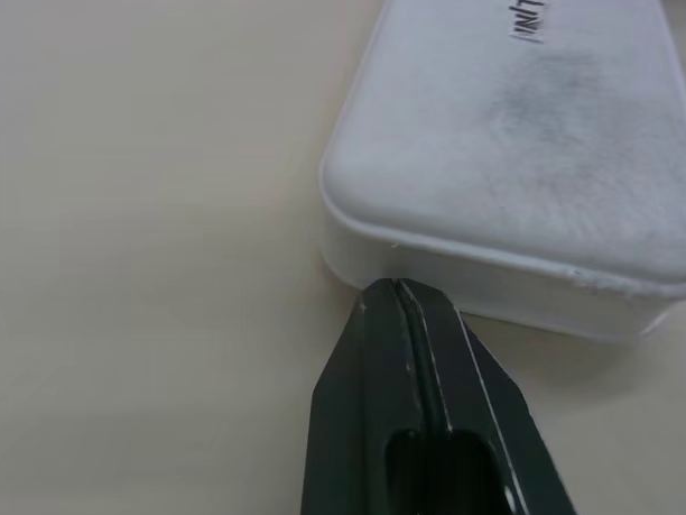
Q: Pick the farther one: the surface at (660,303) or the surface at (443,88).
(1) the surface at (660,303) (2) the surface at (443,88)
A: (2)
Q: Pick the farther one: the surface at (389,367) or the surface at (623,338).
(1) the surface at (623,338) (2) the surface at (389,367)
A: (1)
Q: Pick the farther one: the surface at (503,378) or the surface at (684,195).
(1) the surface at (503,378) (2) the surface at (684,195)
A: (2)
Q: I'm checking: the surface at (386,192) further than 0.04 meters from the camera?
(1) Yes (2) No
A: (1)
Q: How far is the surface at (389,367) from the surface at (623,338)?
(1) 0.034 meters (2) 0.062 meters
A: (2)
